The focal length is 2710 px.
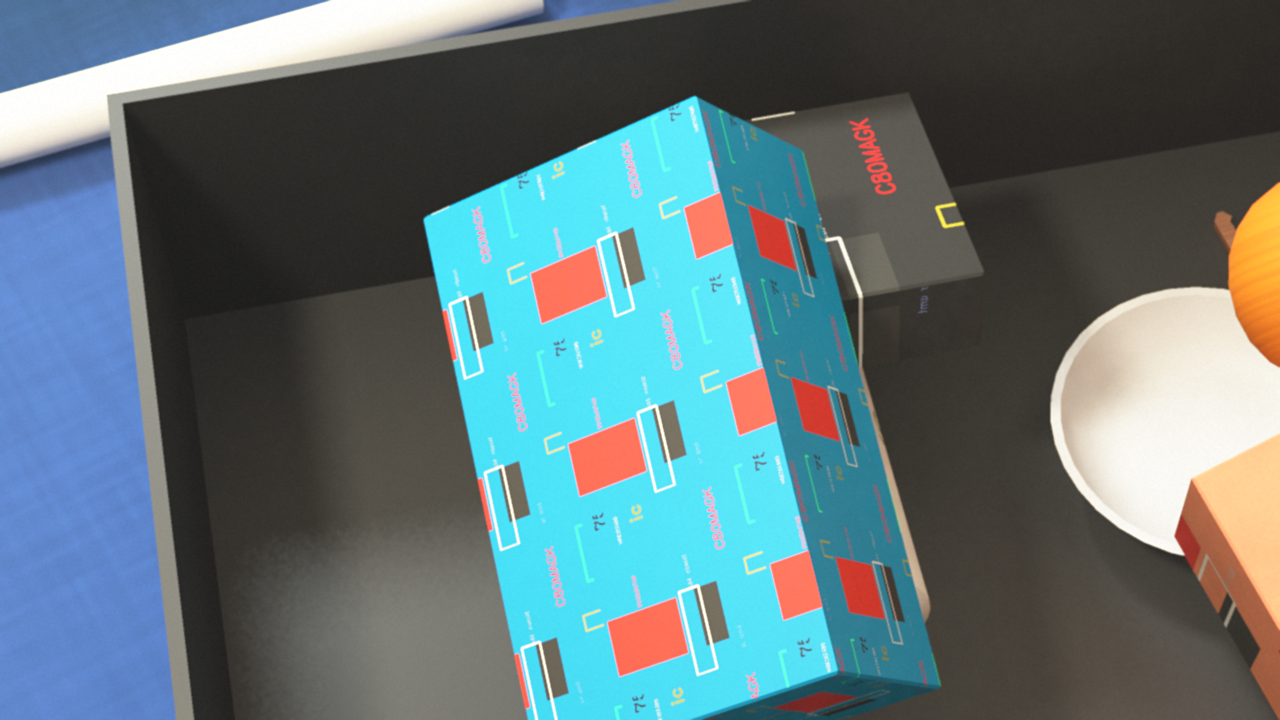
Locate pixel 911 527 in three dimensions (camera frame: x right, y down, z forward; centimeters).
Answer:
(8.7, 5.4, 86.6)

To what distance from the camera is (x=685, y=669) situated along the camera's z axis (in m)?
0.710

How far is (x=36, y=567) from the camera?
0.868 m

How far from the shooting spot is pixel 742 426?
713 millimetres

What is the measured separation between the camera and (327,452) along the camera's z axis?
886 mm

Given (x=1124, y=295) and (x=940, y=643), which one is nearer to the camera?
(x=940, y=643)

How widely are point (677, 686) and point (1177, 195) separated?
1.048ft

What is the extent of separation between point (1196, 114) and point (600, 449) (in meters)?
0.303

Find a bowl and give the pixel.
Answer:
(1160, 405)

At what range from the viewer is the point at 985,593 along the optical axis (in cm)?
85.3

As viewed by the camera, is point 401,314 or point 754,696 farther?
point 401,314

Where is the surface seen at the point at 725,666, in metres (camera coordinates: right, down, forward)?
(0.022, 0.080, 0.704)

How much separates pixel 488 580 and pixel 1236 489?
0.238 metres

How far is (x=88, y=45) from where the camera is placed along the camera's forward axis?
3.235 ft

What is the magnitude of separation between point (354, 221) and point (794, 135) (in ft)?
0.495

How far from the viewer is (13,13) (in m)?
0.995

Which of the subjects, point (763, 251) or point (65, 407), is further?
point (65, 407)

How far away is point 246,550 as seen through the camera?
0.867m
